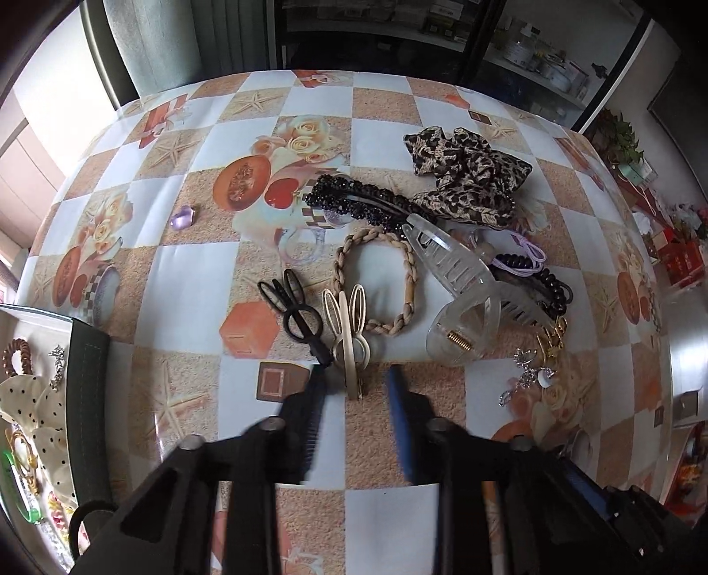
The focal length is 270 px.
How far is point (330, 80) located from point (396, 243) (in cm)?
22.7

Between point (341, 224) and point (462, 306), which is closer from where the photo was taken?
point (462, 306)

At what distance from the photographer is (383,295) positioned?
145 millimetres

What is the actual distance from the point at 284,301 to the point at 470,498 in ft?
0.386

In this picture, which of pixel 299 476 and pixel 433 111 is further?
pixel 433 111

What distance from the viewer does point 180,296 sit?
134 mm

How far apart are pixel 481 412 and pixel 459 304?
6.3 centimetres

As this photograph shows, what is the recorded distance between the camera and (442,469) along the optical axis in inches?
2.50

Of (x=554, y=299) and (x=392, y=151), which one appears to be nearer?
(x=554, y=299)

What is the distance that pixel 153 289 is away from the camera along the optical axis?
0.133 metres

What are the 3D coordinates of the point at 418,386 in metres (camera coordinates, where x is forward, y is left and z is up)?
(0.132, -0.031, -0.043)

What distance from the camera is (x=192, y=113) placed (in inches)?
7.60

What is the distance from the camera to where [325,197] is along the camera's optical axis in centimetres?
15.8

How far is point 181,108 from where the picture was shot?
19.6 centimetres

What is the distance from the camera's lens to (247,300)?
137mm

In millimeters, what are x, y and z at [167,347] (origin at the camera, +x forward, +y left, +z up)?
(124, 106, -25)

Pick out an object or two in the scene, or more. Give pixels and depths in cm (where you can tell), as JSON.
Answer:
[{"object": "cream bunny-shaped clip", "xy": [350, 327], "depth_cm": 13.0}, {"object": "leopard scrunchie", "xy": [465, 177], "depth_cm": 14.5}, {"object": "black beaded clip", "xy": [359, 201], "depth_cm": 15.6}, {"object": "black bunny clip", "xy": [294, 310], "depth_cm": 13.4}, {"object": "braided tie", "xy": [381, 283]}, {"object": "purple bead", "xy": [184, 217], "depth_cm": 15.1}]

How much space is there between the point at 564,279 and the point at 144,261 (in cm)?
29.9
